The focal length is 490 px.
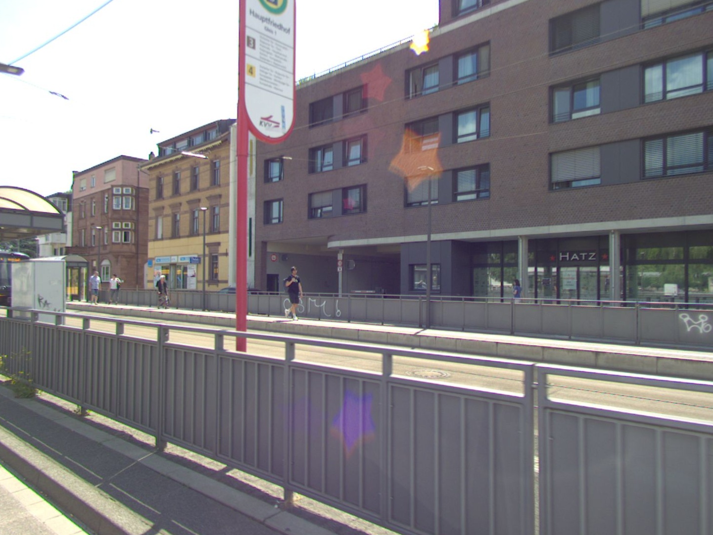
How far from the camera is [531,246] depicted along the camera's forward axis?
81.3ft

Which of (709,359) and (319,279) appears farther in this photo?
(319,279)

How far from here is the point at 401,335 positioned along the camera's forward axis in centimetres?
1268

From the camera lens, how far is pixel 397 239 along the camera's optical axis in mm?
27282

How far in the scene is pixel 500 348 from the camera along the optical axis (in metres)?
11.0

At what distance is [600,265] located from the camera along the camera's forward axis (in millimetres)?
22804

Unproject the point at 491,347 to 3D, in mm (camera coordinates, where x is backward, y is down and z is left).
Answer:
(-11124, 1728, -2970)

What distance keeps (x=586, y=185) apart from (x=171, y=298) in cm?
1982

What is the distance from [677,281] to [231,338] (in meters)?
18.1

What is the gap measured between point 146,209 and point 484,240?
39.7 m

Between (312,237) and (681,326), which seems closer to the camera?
(681,326)

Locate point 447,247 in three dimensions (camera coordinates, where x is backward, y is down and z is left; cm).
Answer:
(-2541, -98, -459)

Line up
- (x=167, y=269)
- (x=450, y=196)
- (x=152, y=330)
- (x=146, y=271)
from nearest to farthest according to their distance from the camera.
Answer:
1. (x=152, y=330)
2. (x=450, y=196)
3. (x=167, y=269)
4. (x=146, y=271)

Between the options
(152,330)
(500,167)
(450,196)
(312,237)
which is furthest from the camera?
(312,237)

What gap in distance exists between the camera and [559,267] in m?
23.9

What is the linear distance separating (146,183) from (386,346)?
1882 inches

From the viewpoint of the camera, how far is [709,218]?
60.8ft

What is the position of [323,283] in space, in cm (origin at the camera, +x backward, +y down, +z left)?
(-4025, 132, 277)

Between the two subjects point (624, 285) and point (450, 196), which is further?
point (450, 196)

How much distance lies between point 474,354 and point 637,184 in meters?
13.2

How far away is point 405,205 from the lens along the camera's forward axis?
1067 inches

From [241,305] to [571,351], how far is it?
14.1 meters

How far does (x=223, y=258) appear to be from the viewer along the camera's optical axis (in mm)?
38141
